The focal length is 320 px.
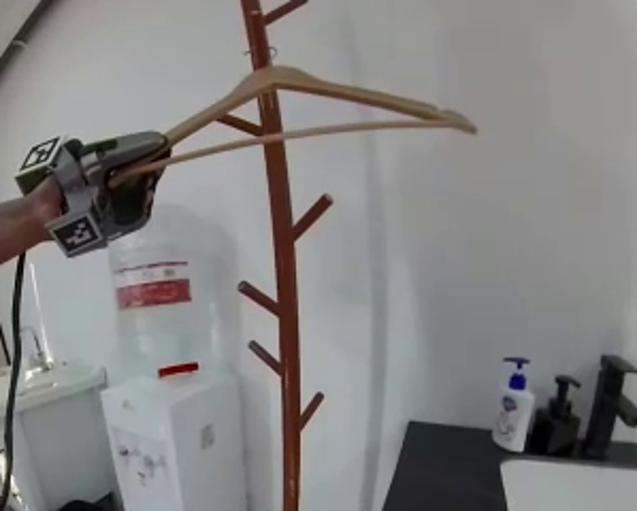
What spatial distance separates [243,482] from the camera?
798 millimetres

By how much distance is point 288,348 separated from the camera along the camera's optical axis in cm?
50.0

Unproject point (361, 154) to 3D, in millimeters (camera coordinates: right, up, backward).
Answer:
(98, 225, -781)

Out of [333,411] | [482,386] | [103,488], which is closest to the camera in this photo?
[482,386]

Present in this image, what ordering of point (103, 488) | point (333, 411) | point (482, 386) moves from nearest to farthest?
point (482, 386) → point (333, 411) → point (103, 488)

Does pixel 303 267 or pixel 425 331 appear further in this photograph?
pixel 303 267

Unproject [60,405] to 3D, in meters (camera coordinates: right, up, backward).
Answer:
(-0.943, -0.516, -0.841)

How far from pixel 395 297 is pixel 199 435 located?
0.563 meters

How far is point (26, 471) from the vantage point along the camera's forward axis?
632mm

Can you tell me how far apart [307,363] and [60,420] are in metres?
0.978

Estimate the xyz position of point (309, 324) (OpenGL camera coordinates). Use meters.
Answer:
(-0.017, -0.166, -0.796)

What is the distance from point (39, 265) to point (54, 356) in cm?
49.2

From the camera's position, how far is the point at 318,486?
753 mm

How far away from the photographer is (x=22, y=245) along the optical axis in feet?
0.951

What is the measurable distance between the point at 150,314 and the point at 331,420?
20.95 inches

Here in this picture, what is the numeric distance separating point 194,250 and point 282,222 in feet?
1.270

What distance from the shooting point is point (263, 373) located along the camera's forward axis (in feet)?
2.725

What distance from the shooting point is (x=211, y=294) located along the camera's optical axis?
86.6cm

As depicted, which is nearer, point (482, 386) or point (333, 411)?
point (482, 386)

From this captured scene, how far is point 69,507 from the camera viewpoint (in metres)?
0.716

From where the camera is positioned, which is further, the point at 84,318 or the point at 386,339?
the point at 84,318

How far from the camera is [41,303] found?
123.0 centimetres

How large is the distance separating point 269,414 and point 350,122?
0.760 meters
